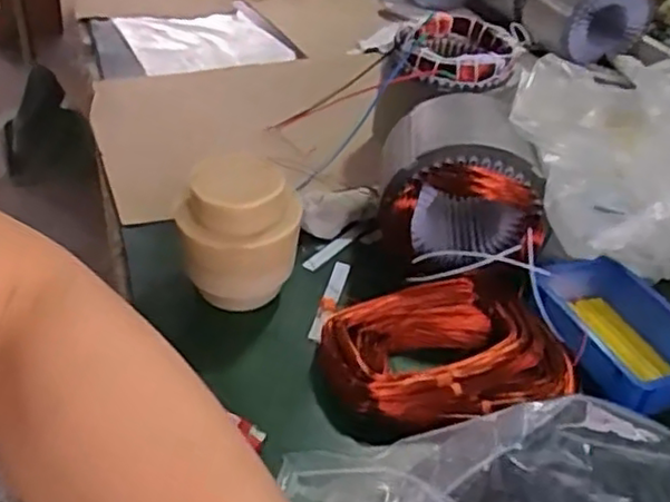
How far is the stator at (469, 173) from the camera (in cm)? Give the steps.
Opposite edges: (460, 93), (460, 267)
True size ≈ 17.0 cm
Size in the image = 267 − 93 = 174 px
Focal length ≈ 730 px
Depth = focal length × true size / size in the image = 730 × 17.0 / 174 = 71.3 cm
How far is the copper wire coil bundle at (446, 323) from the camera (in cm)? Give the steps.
Opposite edges: (322, 385), (547, 328)
True size ≈ 19.8 cm
Size in the image = √((547 − 322)² + (385 − 328)²) = 232 px
Depth = focal length × true size / size in the image = 730 × 19.8 / 232 = 62.3 cm
